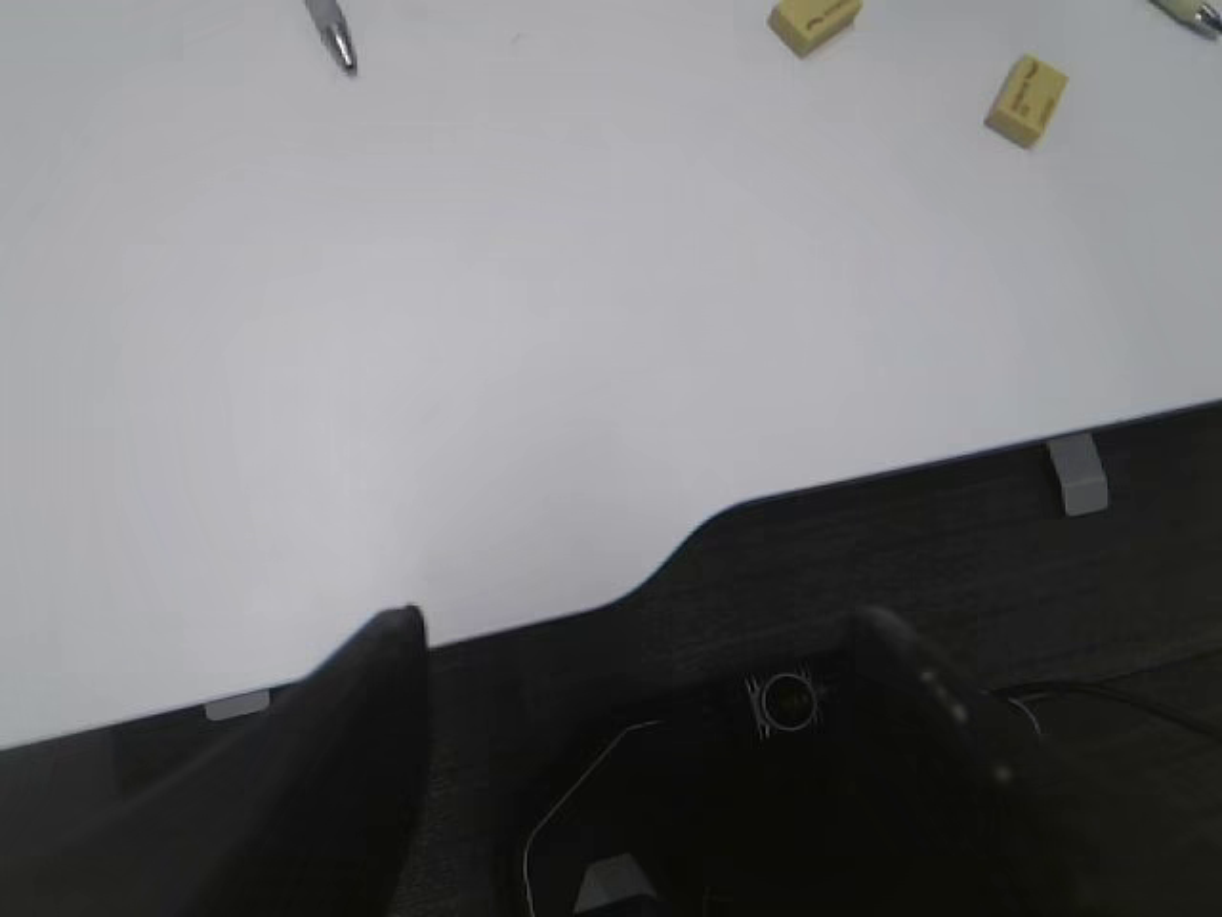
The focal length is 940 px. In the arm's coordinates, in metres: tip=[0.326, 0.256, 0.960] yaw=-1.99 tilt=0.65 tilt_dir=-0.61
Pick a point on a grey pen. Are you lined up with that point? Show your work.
Grey pen: pixel (340, 37)
Where the gripper would land if it went straight down: (487, 685)
Gap right in the image ≈ -0.079 m
Gap up in the image ≈ 0.229 m
Image right, in the arm's axes = (cos(yaw), sin(yaw)) = (cos(-1.99), sin(-1.99)) = (-0.407, -0.913)
Image up, in the arm's axes = (-sin(yaw), cos(yaw)) = (0.913, -0.407)
Move = gap right × image right + gap up × image up = -0.079 × (-0.407, -0.913) + 0.229 × (0.913, -0.407) = (0.241, -0.021) m
Goal = tip + move = (0.326, 0.256) + (0.241, -0.021) = (0.567, 0.235) m
Length of the move = √(0.241² + (-0.021)²) = 0.242 m
Lined up (within 0.02 m)? 0.242 ≥ 0.02, so no
